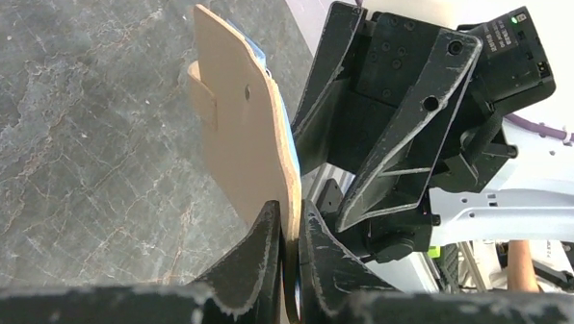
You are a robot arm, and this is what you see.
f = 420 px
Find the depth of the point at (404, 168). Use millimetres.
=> roughly 231 millimetres
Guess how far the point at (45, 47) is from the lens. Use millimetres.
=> roughly 287 millimetres
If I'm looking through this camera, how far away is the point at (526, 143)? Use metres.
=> roughly 0.355 metres
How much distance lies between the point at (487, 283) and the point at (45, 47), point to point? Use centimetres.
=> roughly 146.9 centimetres
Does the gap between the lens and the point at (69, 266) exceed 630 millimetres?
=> no
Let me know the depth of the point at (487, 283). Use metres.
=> roughly 1.386 metres
